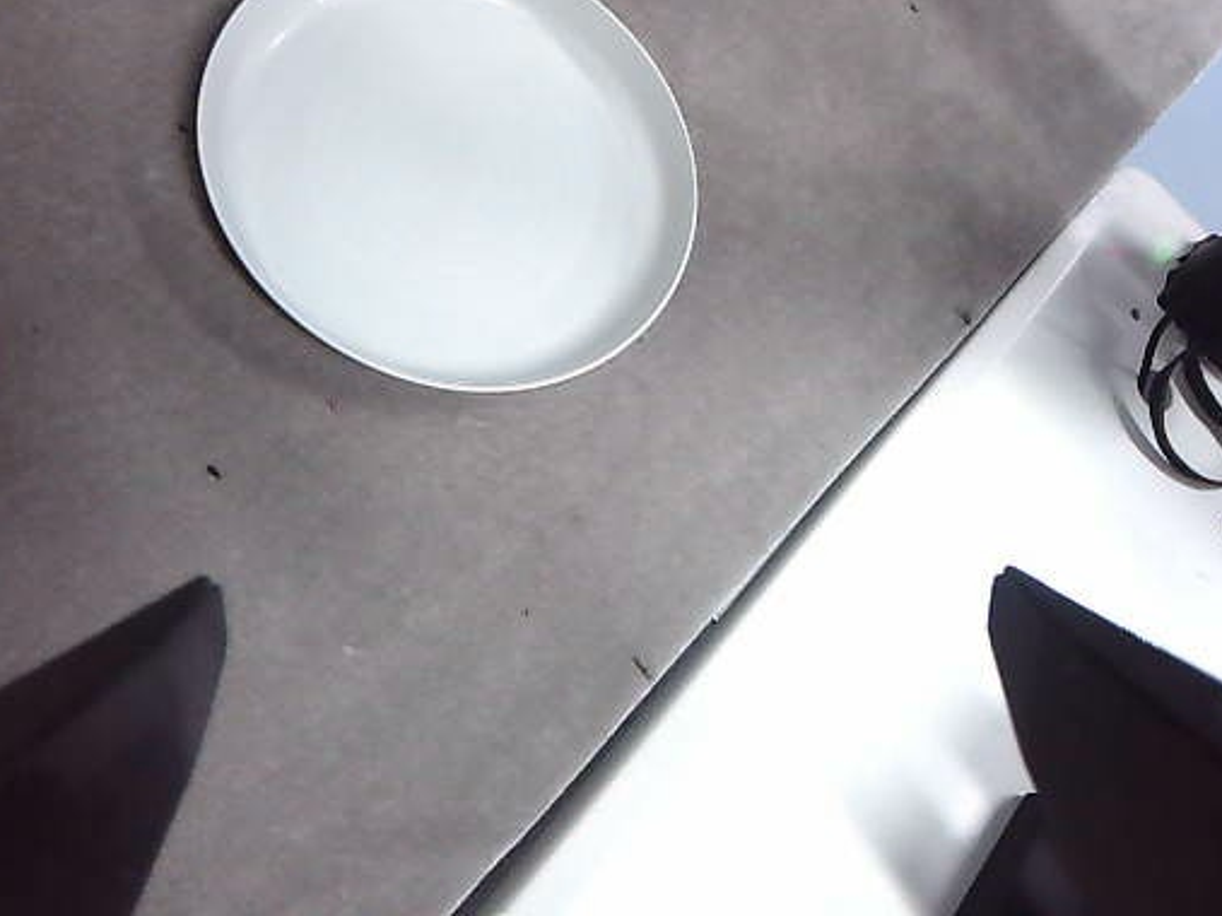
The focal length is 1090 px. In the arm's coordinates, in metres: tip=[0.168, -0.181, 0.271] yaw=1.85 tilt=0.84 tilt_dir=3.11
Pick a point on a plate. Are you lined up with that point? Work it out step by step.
Plate: pixel (449, 155)
Where the gripper would land if it went straight down: (357, 759)
Gap right in the image ≈ 0.012 m
Gap up in the image ≈ 0.213 m
Image right, in the arm's axes = (cos(yaw), sin(yaw)) = (cos(1.85), sin(1.85)) = (-0.276, 0.961)
Image up, in the arm's axes = (-sin(yaw), cos(yaw)) = (-0.961, -0.276)
Move = gap right × image right + gap up × image up = 0.012 × (-0.276, 0.961) + 0.213 × (-0.961, -0.276) = (-0.208, -0.047) m
Target = tip + move = (0.168, -0.181) + (-0.208, -0.047) = (-0.040, -0.228) m
Length of the move = √((-0.208)² + (-0.047)²) = 0.213 m
Lined up (within 0.02 m)? 0.213 ≥ 0.02, so no
